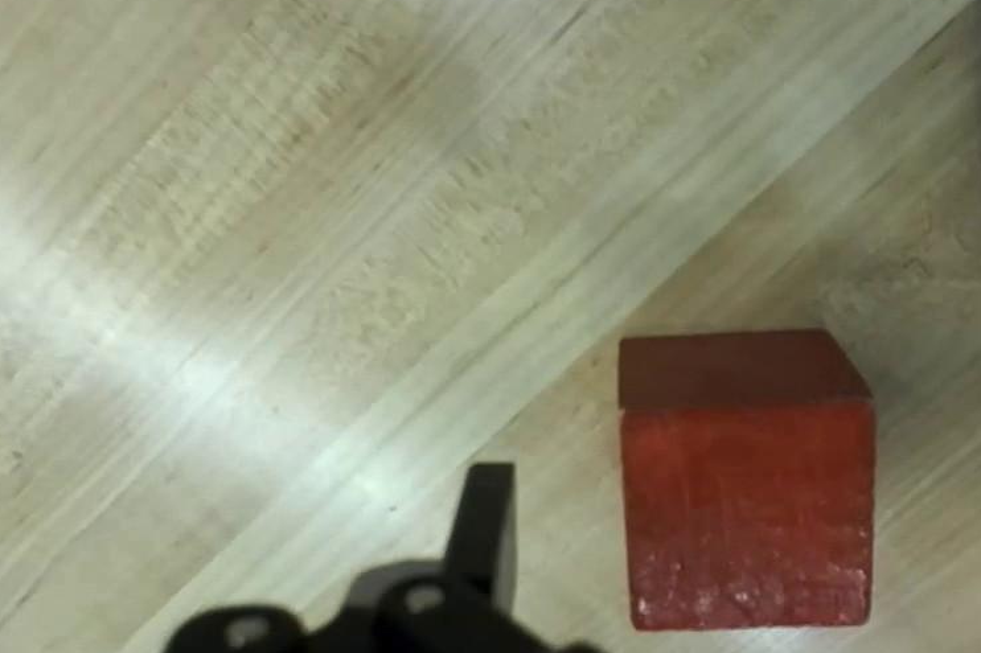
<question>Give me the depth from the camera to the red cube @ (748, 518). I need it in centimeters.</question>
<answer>19.2</answer>
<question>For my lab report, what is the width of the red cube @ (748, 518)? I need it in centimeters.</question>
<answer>4.9</answer>
